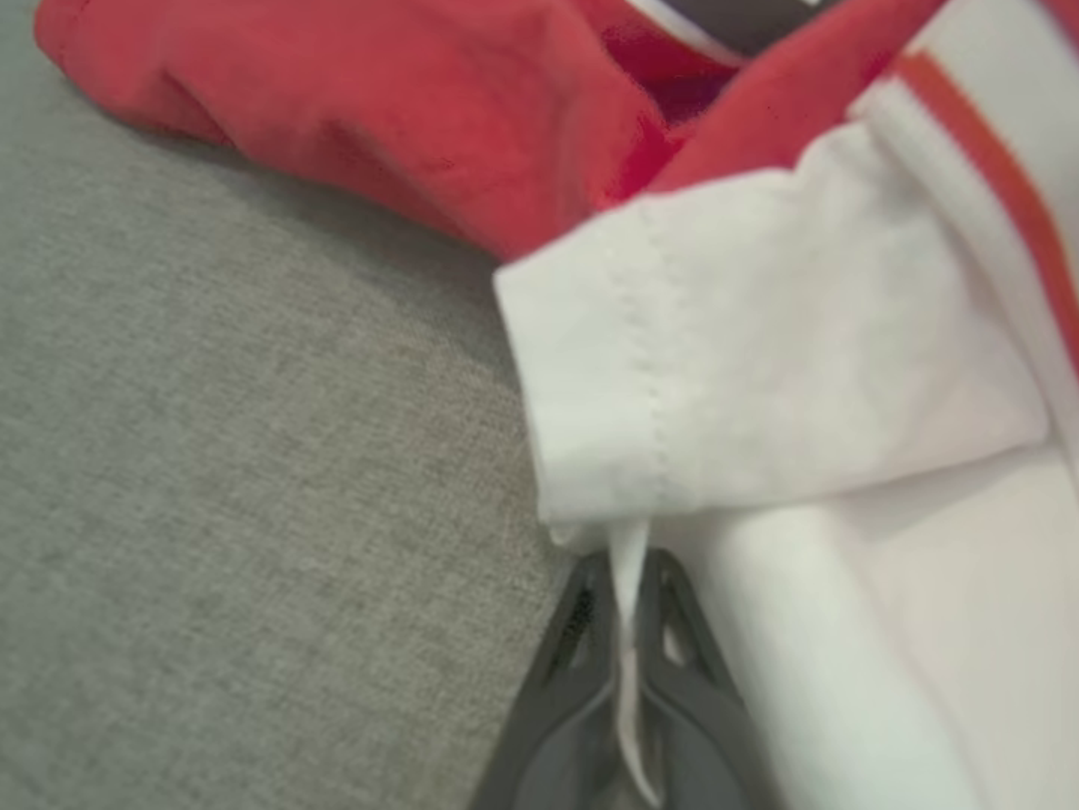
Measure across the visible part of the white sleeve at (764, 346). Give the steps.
Physical size: about 3.6 cm
Edges: (725, 179), (801, 499)
Apparent size = sqrt((801 - 725)^2 + (499 - 179)^2) = 329 px
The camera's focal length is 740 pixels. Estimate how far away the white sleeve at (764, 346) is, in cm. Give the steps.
Distance = focal length * physical size / apparent size = 740 * 3.6 / 329 = 8.1 cm
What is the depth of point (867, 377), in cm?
8.4
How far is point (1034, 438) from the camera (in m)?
0.095
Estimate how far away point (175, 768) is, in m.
0.096
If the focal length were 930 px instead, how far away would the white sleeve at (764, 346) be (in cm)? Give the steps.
Distance = focal length * physical size / apparent size = 930 * 3.6 / 329 = 10.2 cm
